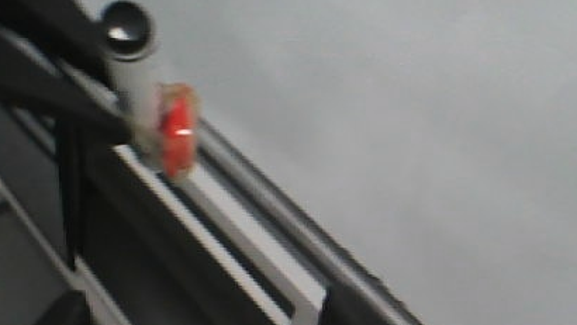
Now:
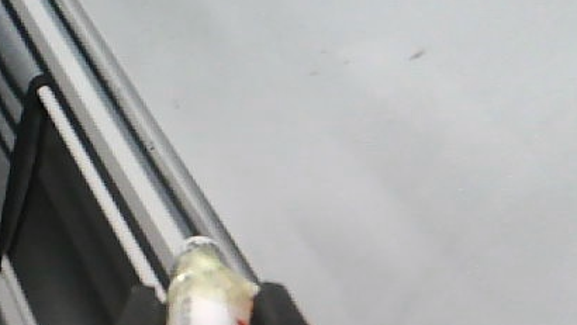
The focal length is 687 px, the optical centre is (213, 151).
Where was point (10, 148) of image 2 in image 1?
[53, 151]
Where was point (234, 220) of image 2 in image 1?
[255, 153]
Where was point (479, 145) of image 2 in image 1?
[441, 9]
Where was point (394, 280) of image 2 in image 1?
[402, 162]
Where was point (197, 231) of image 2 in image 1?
[228, 174]
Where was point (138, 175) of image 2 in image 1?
hidden
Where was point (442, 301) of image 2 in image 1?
[447, 167]
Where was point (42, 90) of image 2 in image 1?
hidden
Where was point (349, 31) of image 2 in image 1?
out of view
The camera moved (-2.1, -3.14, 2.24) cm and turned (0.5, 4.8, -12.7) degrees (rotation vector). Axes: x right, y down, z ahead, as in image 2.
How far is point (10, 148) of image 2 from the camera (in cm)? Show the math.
Match in image 1: (53, 151)
Lens distortion: small
With the camera's turn undone = (53, 151) rotated by (-0.5, -4.8, 12.7) degrees = (-5, 115)
Shift in y = 115 - 148 = -33 px
Pixels from centre = 115 - 151 = -36 px
Depth = (focal length · move down - pixels from centre · move ahead) / shift = (687 · (-3.14) - (-36) · 2.24) / (-33) = (-2157.18 - (-80.64)) / (-33) = -2076.54 / (-33) = 62.9 cm
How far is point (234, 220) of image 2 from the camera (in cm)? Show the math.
Match in image 1: (255, 153)
Lens distortion: small
With the camera's turn undone = (255, 153) rotated by (-0.5, -4.8, 12.7) degrees = (196, 162)
Shift in y = 162 - 220 = -58 px
Pixels from centre = 162 - 151 = 11 px
Depth = (focal length · move down - pixels from centre · move ahead) / shift = (687 · (-3.14) - 11 · 2.24) / (-58) = (-2157.18 - 24.64) / (-58) = -2181.82 / (-58) = 37.6 cm
